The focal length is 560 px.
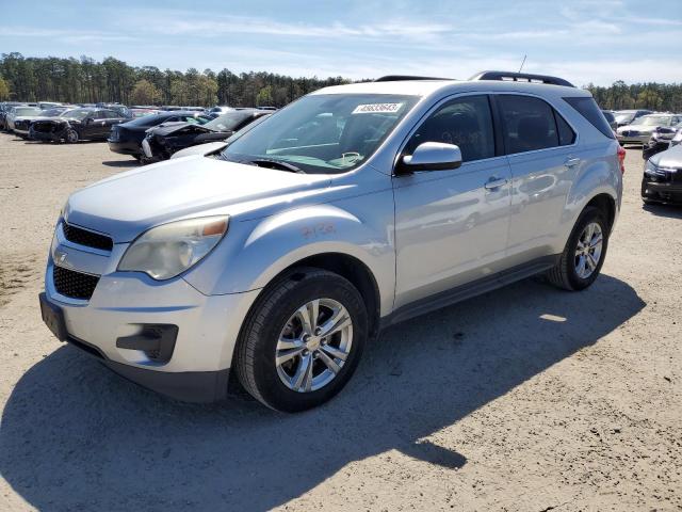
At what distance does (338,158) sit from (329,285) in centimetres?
87

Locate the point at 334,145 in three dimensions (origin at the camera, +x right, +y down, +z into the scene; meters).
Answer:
(-0.04, -0.71, 3.63)

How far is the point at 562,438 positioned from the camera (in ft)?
9.80

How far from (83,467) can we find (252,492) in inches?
32.9

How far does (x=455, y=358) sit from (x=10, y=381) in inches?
113

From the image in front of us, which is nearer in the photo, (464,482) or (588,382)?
(464,482)

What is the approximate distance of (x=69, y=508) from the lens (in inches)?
95.3

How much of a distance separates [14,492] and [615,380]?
11.2 ft

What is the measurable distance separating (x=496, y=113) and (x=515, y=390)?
2024 millimetres

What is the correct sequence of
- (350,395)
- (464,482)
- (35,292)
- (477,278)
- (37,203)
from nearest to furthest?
(464,482)
(350,395)
(477,278)
(35,292)
(37,203)

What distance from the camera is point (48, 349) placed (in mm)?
3852

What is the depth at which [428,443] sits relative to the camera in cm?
291

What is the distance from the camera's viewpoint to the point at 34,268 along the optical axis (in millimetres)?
5598

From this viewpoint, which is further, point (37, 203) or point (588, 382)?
point (37, 203)

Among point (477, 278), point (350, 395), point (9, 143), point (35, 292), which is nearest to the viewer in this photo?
point (350, 395)

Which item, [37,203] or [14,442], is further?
[37,203]

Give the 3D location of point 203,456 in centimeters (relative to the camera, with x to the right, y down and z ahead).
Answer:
(-69, 100, 280)

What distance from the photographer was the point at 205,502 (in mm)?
2477

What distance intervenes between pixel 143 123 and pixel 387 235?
50.4ft

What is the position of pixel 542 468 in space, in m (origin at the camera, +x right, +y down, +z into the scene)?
(0.99, 1.04, 2.74)

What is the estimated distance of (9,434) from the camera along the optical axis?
115 inches

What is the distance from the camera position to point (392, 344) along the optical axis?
4.11 metres

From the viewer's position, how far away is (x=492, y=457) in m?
2.82
